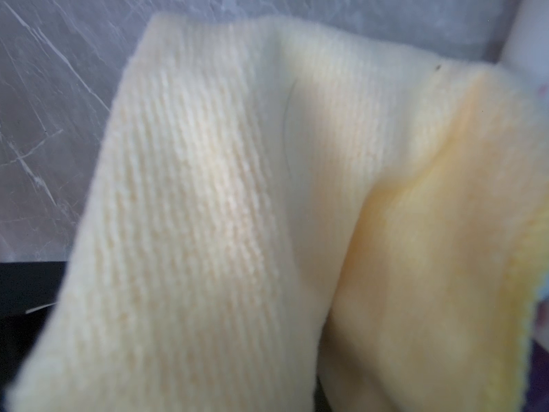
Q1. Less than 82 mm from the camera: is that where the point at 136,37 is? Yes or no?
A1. No

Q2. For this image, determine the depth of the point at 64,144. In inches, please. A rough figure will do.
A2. 7

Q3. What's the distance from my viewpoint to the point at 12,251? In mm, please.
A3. 252

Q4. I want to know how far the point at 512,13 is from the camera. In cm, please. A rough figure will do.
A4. 7

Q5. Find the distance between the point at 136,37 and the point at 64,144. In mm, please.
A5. 101

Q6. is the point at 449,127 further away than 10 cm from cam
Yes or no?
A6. No

